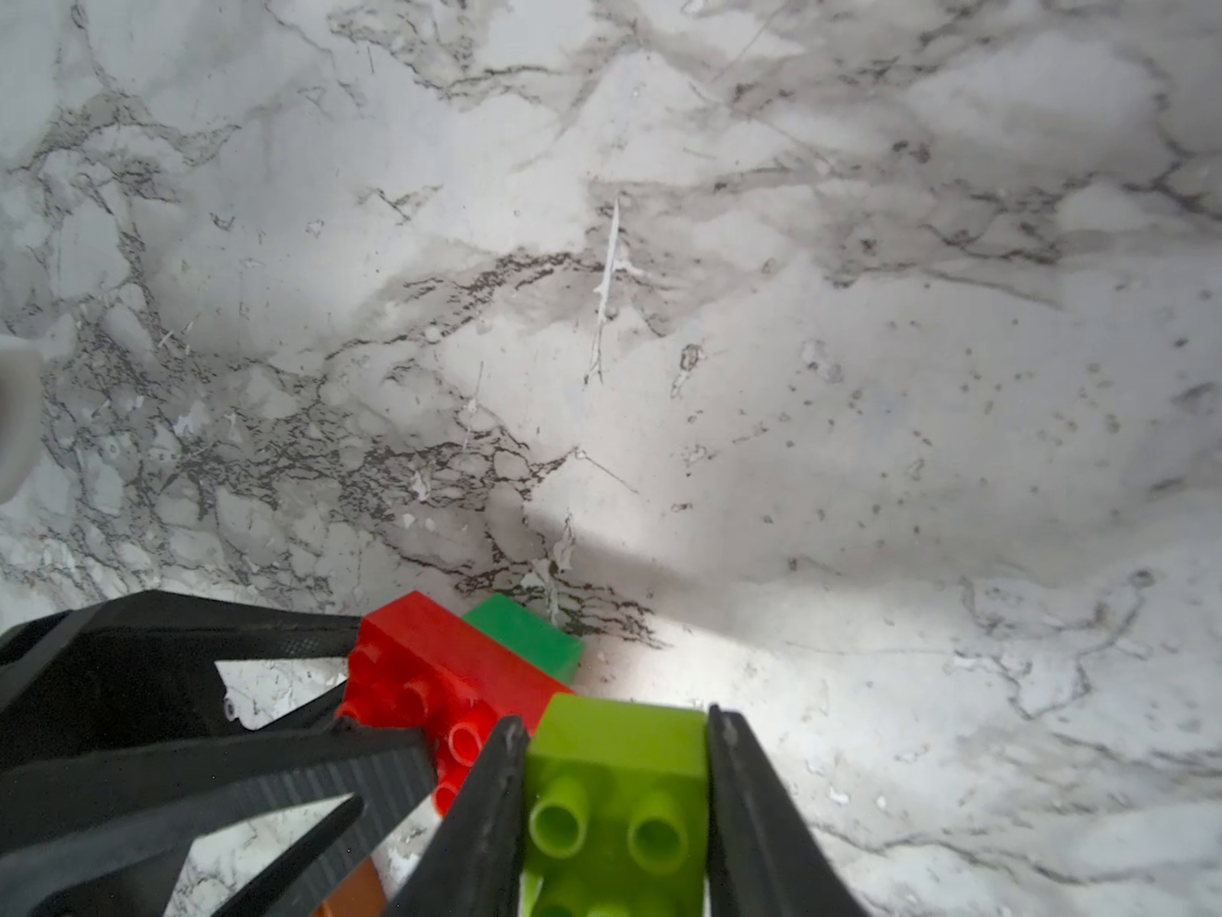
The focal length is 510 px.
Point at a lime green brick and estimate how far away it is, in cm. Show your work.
Location: (614, 759)
Opposite edges: (526, 805), (707, 809)
Apparent span = √((707 - 526)² + (809 - 805)²) = 181 px
Actual span ≈ 2.7 cm
Depth = focal length · actual span / apparent span = 510 · 2.7 / 181 = 7.6 cm
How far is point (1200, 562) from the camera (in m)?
0.105
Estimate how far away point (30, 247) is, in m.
0.245
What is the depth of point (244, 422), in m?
0.200
